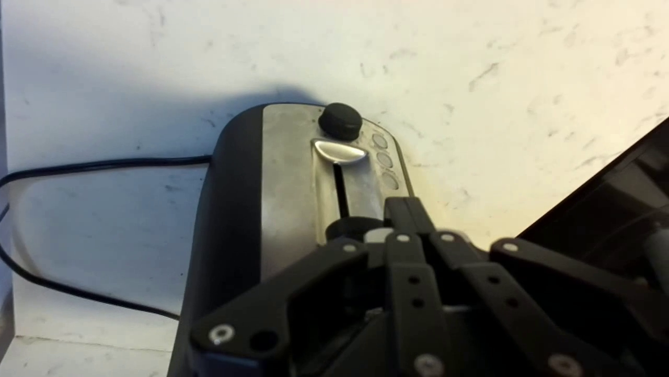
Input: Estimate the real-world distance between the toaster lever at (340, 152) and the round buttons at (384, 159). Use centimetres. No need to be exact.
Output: roughly 3 cm
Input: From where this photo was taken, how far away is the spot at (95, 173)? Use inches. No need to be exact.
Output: 13 in or so.
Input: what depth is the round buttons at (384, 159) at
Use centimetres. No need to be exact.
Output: Estimated at 26 cm.
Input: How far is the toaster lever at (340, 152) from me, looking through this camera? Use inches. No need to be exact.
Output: Somewhere near 10 in.
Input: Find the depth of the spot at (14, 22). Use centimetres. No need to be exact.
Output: Around 23 cm.
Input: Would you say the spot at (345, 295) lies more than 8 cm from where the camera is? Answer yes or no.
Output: Yes.
